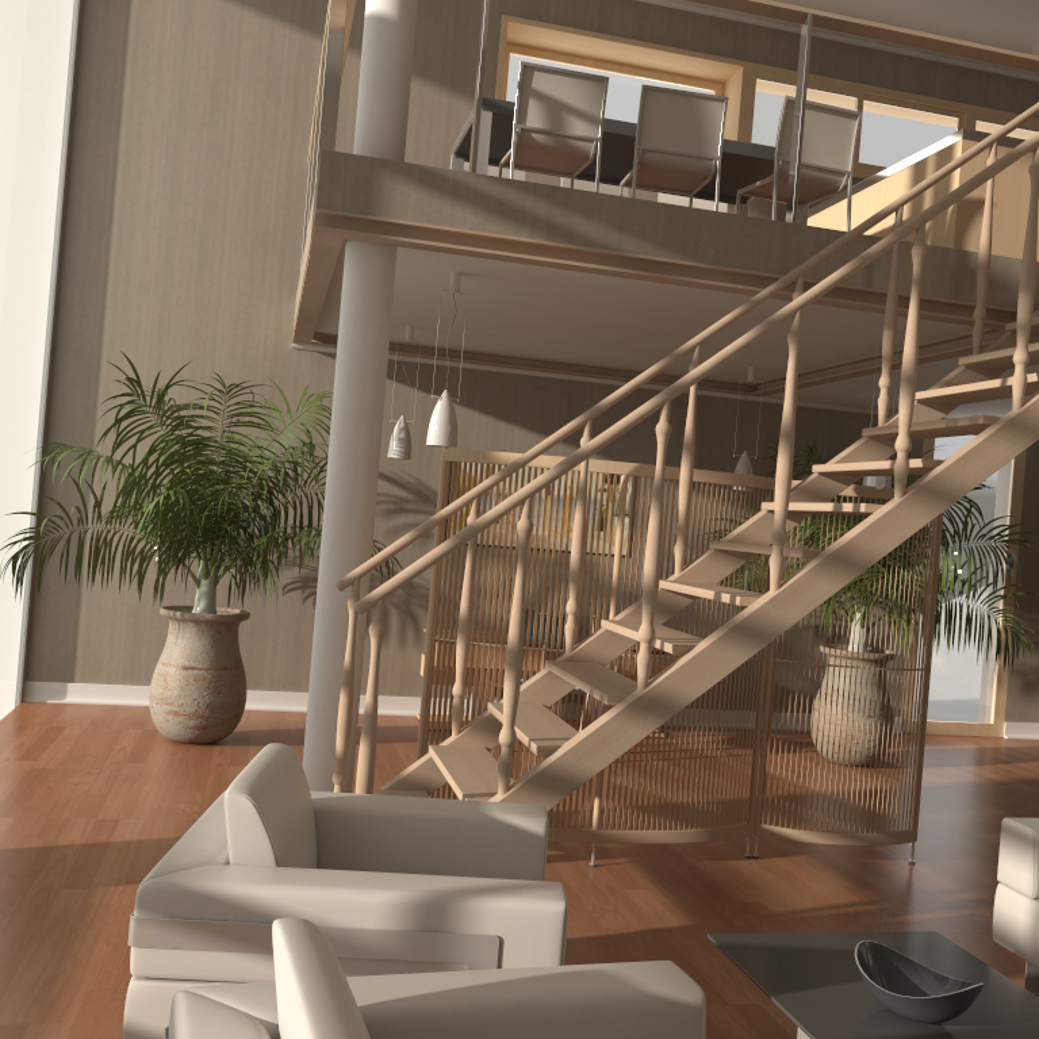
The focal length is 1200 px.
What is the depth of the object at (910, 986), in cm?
279.6
